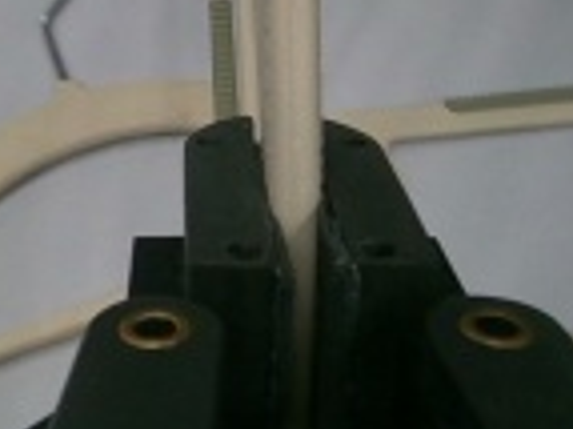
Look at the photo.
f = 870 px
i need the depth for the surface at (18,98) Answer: I'd estimate 25.2 cm.
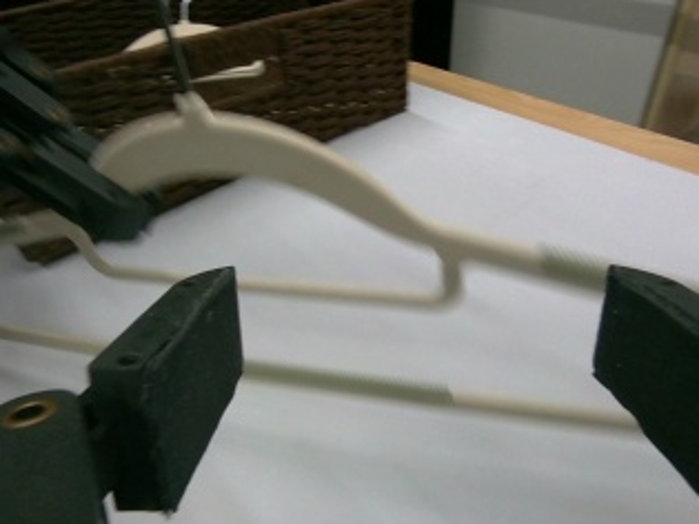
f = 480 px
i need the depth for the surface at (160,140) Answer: I'd estimate 16.3 cm.
